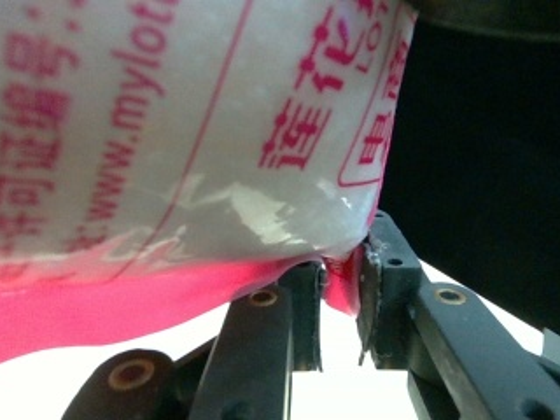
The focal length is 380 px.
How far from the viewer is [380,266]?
3.06 inches

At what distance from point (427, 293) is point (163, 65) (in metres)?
0.060

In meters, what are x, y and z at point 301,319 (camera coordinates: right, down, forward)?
(0.005, 0.024, 0.082)

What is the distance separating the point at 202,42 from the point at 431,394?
0.071 m

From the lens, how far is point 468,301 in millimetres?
69

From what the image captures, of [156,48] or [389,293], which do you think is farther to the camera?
[389,293]

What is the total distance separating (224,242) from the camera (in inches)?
2.75

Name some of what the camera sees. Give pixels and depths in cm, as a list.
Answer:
- bag (147, 132): 5.1 cm

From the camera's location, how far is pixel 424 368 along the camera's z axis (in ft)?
0.238

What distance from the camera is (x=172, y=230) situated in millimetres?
63

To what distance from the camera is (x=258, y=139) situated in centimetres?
5.9

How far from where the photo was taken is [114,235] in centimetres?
7.0

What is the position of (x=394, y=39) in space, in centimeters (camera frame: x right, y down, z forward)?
(2.2, -3.3, 7.3)

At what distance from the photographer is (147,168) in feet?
0.177

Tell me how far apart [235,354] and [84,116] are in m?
0.039

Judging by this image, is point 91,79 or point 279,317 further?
point 279,317

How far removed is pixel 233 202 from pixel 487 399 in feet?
0.154
